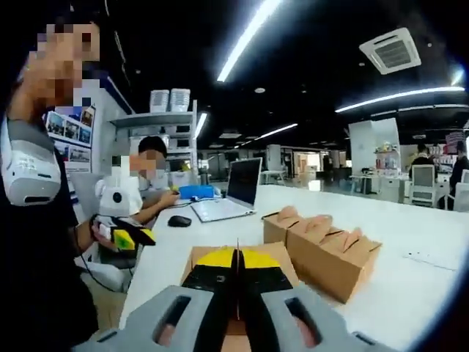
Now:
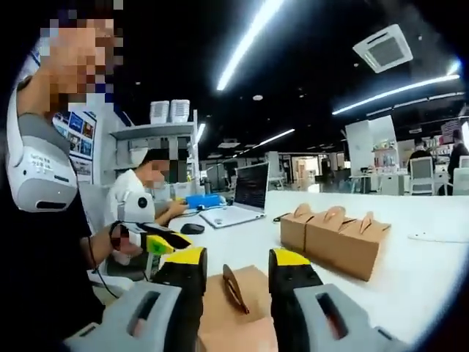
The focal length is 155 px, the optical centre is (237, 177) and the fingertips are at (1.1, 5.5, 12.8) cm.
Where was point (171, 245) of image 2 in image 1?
[133, 241]
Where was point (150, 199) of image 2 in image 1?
[128, 193]
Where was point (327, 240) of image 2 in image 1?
[307, 252]
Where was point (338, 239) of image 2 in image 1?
[318, 253]
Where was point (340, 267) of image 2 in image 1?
[318, 282]
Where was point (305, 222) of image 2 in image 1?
[287, 228]
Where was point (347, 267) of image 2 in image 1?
[326, 284]
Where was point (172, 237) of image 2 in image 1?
[139, 234]
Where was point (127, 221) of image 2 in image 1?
[102, 215]
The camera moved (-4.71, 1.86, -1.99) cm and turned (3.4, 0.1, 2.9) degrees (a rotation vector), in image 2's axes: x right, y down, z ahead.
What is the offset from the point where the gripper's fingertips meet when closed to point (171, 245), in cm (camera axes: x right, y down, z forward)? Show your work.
Same point in image 1: (133, 241)
Lens distortion: too large to triangulate
Estimated depth ≈ 24.4 cm
Right of the camera ≈ -12.0 cm
Down from the camera ≈ 12.3 cm
From the fingertips = (right, down, depth) − fingertips = (-12.0, 12.3, 24.4) − (1.1, 5.5, 12.8) = (-13.1, 6.8, 11.6) cm
Between the fingers? no
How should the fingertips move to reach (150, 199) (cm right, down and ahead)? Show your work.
Same point in image 1: (128, 193)
Lens distortion: too large to triangulate
Estimated depth ≈ 28.7 cm
Right of the camera ≈ -18.2 cm
Down from the camera ≈ 4.5 cm
From the fingertips = (right, down, depth) − fingertips = (-18.2, 4.5, 28.7) − (1.1, 5.5, 12.8) = (-19.3, -1.0, 15.9) cm
Between the fingers? no
